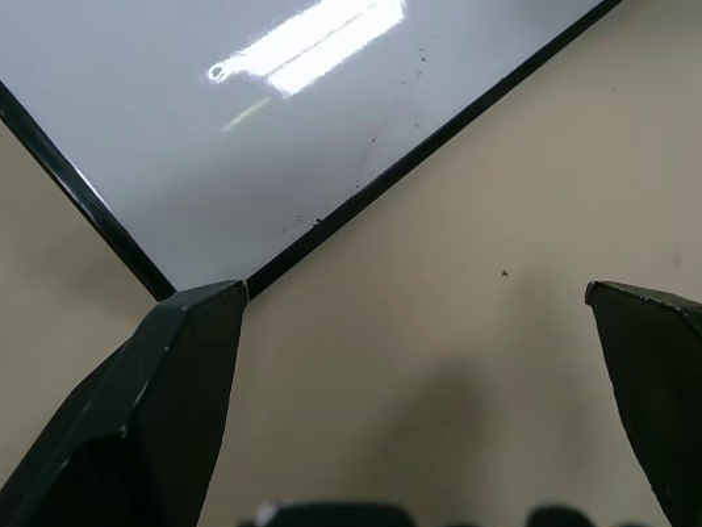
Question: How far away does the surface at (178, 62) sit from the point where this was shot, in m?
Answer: 0.125 m from the camera.

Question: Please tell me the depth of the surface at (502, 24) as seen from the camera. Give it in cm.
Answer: Depth: 16.4 cm.

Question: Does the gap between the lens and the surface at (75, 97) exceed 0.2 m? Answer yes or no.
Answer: No.

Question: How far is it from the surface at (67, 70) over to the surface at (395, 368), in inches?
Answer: About 3.9 in, straight-line.

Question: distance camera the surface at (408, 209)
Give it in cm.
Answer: Somewhere near 14.8 cm.

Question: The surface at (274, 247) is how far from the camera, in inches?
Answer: 5.4 in.

